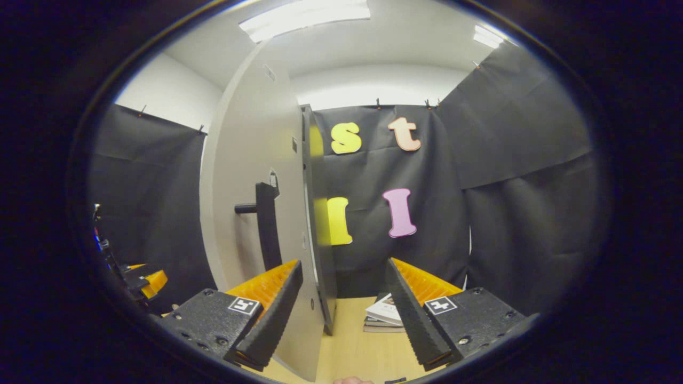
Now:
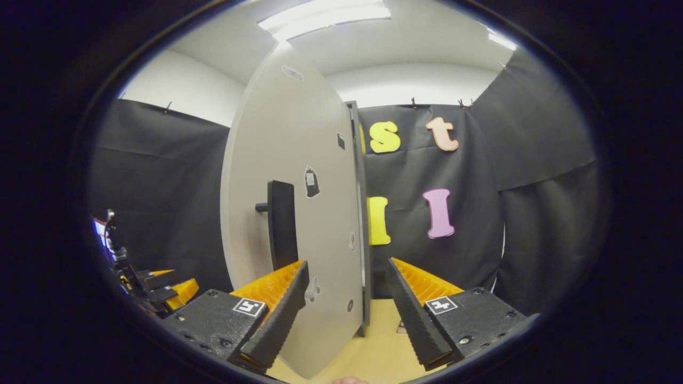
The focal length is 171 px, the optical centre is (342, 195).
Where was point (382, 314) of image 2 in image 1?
[348, 313]
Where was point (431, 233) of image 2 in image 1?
[392, 233]
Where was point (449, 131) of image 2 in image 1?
[412, 131]
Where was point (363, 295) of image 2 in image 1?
[319, 294]
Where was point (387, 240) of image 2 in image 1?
[349, 239]
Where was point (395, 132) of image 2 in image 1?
[356, 133]
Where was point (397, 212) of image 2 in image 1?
[357, 212]
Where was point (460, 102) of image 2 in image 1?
[426, 102]
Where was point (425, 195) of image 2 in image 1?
[384, 195]
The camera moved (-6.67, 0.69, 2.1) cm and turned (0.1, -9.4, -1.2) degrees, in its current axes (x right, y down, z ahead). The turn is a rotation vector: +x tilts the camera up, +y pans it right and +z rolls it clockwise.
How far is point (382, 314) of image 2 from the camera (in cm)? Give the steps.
Match in image 1: (348, 313)
Lens distortion: too large to triangulate
Depth ≈ 65.0 cm
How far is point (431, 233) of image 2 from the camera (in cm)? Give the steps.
Match in image 1: (392, 233)
Lens distortion: too large to triangulate
Depth ≈ 81.9 cm
